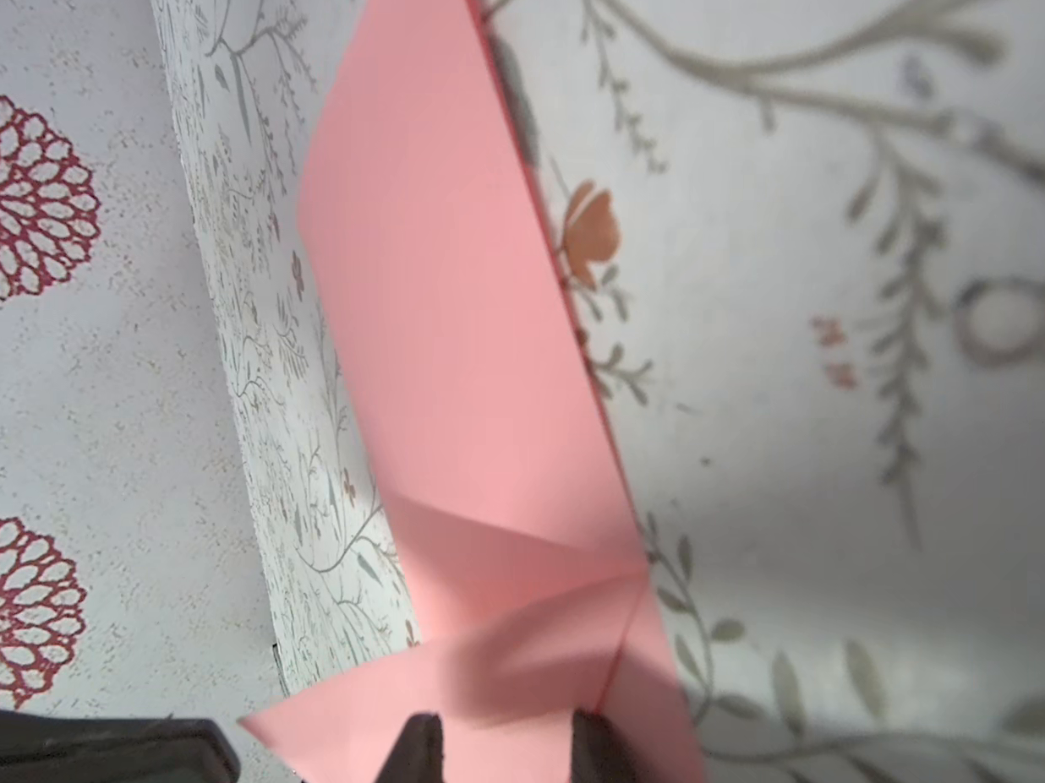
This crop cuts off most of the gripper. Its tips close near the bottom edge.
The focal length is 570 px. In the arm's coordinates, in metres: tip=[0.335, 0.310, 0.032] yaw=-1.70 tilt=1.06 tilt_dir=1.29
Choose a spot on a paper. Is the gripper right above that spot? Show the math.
Paper: at (471, 263)
Spot straight below the gripper: (550, 723)
Offset right in the picture ≈ -0.028 m
Offset up in the picture ≈ 0.071 m
Picture right, in the arm's axes = (cos(yaw), sin(yaw)) = (cos(-1.70), sin(-1.70)) = (-0.129, -0.992)
Picture up, in the arm's axes = (-sin(yaw), cos(yaw)) = (0.992, -0.129)
Move = offset right * picture right + offset up * picture up = -0.028 * (-0.129, -0.992) + 0.071 * (0.992, -0.129) = (0.074, 0.019) m
New position = tip + move = (0.335, 0.310) + (0.074, 0.019) = (0.409, 0.329) m
Length of the move = sqrt(0.074^2 + 0.019^2) = 0.076 m
Lined up (within 0.02 m)? 0.076 >= 0.02, so no
